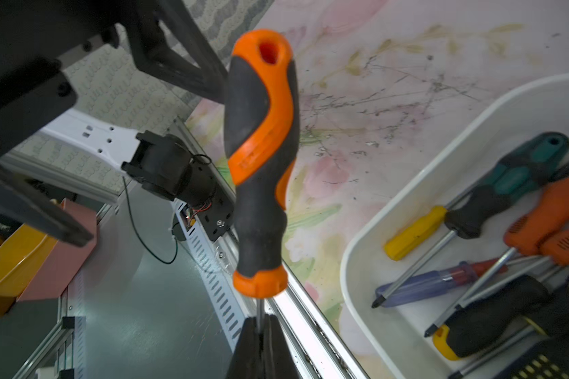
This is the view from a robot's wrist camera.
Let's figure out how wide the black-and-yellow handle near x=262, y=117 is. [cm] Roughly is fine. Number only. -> 2
